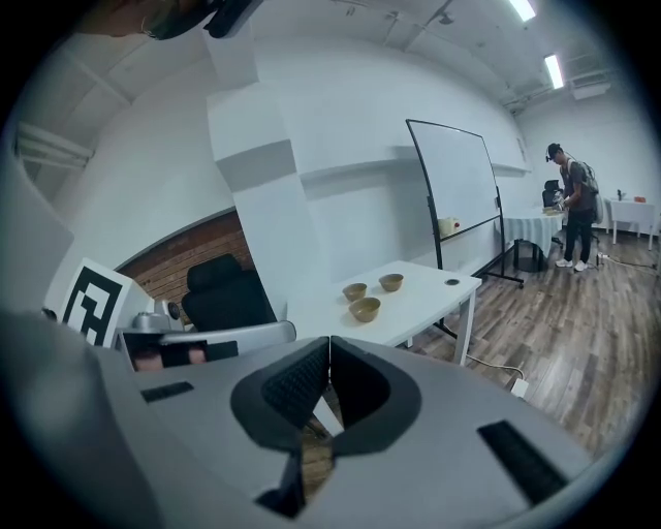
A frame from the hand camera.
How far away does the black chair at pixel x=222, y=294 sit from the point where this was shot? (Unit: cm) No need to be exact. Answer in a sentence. The picture puts the black chair at pixel x=222, y=294 at a depth of 85 centimetres.
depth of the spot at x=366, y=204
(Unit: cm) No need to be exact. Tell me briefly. The depth at the spot at x=366, y=204 is 114 centimetres.
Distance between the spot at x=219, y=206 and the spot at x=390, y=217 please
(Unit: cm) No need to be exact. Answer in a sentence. The vector from the spot at x=219, y=206 to the spot at x=390, y=217 has a length of 124 centimetres.
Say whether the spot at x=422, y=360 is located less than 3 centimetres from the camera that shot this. no
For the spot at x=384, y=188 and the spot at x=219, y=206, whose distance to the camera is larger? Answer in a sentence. Of the spot at x=384, y=188 and the spot at x=219, y=206, the one farther from the camera is the spot at x=384, y=188.
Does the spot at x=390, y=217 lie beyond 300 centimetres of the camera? no
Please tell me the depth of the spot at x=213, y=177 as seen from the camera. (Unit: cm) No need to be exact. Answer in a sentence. The distance from the camera to the spot at x=213, y=177 is 78 centimetres.
